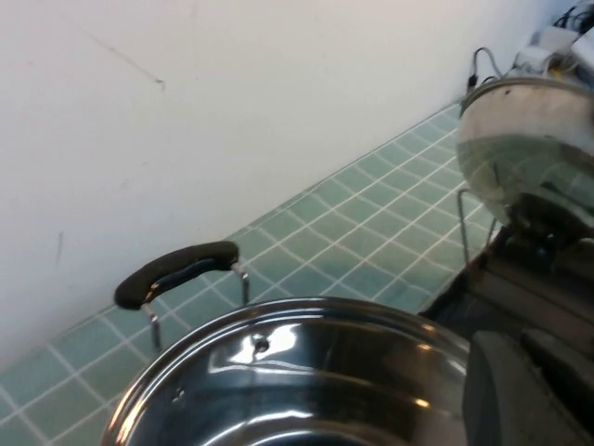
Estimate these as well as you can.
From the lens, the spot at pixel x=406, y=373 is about thirty-eight centimetres away.
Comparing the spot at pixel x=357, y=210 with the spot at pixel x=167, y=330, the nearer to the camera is the spot at pixel x=167, y=330.
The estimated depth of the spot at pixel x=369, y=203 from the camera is sixty-six centimetres.
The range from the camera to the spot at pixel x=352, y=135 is sixty-seven centimetres.
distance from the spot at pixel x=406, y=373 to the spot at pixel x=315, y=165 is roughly thirty-two centimetres
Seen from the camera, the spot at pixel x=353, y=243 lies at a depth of sixty centimetres.
